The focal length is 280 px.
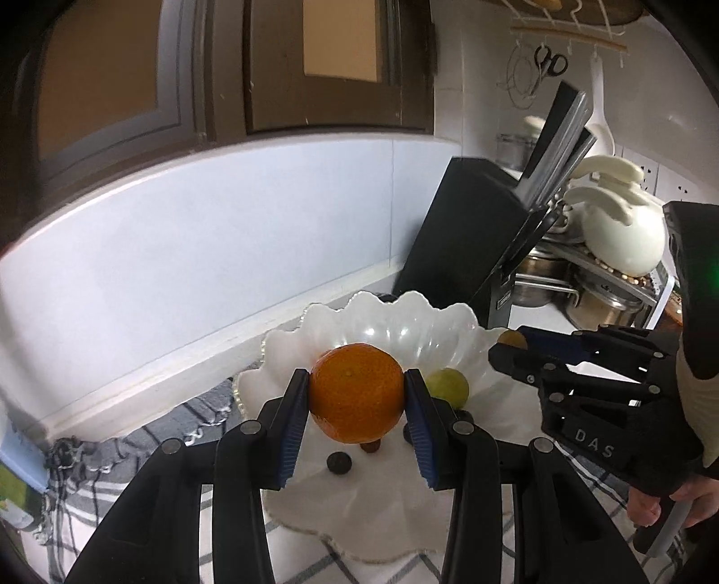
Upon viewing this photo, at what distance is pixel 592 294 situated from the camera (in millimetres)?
313

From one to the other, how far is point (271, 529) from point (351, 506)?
75 millimetres

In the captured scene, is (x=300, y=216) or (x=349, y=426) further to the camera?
(x=300, y=216)

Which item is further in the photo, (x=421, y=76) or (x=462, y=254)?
(x=421, y=76)

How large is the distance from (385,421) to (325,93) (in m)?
0.395

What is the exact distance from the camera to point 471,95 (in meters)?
0.373

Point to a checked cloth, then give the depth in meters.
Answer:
(180,422), 0.245 meters

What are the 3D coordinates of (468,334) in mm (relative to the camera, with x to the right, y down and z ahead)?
(129, 34, 300)

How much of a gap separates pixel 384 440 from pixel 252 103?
402mm

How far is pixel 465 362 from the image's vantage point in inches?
11.60

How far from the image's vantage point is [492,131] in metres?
0.434

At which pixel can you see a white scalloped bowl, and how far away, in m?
(396,324), 0.331 m

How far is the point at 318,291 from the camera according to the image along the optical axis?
0.370 meters

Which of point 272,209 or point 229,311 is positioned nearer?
point 272,209

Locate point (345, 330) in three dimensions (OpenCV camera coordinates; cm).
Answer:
(-1.3, 3.0, 32.2)

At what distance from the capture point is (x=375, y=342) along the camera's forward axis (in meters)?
0.328

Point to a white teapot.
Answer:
(625, 243)

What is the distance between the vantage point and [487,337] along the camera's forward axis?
0.285m

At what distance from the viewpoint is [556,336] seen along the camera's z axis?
145 mm

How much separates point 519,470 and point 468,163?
288mm
